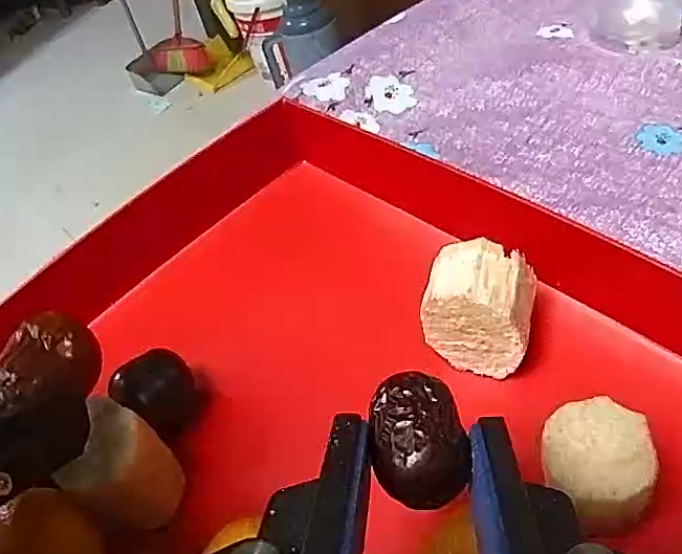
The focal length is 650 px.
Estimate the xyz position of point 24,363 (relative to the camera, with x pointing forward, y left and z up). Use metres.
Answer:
(0.153, 0.083, -0.023)

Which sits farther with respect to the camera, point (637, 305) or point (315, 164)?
point (315, 164)

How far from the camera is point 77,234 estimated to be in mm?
1715

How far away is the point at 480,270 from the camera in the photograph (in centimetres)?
17.5

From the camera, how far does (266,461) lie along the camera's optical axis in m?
0.187

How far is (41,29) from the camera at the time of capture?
10.926 feet

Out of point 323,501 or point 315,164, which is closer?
point 323,501

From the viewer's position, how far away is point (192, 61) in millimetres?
2112

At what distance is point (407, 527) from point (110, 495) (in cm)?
8.1

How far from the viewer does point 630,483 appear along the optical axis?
0.408 ft

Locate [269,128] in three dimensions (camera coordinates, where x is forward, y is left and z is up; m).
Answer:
(0.270, 0.031, 0.063)

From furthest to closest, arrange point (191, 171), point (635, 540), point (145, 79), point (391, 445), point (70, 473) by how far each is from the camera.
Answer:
1. point (145, 79)
2. point (191, 171)
3. point (70, 473)
4. point (635, 540)
5. point (391, 445)

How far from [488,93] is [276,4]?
61.17 inches

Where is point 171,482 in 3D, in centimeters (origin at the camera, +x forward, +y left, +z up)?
(17.6, 5.0, -5.9)

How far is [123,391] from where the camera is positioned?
19.2 centimetres

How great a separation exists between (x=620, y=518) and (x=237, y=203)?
201 mm

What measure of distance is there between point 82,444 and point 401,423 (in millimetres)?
89

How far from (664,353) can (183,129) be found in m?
1.920

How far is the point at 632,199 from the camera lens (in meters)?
0.222

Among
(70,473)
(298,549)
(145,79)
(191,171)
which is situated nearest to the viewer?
(298,549)

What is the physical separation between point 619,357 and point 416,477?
0.096 m

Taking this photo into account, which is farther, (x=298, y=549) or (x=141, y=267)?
(x=141, y=267)

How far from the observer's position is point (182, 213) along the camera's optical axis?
0.852 feet
